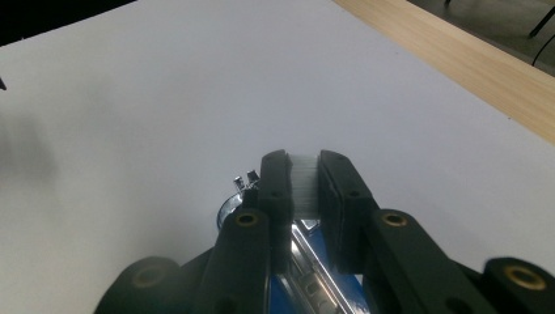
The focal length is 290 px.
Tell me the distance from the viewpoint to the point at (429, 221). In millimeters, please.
About 185 millimeters.
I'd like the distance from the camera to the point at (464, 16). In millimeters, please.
The depth is 1493 millimeters.
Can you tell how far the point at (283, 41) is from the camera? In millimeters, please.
302 millimeters.
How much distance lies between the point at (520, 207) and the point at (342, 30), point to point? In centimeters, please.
It comes to 22.4 centimeters.
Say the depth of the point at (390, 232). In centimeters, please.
Depth: 6.5 centimeters.
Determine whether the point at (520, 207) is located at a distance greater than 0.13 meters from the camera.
yes
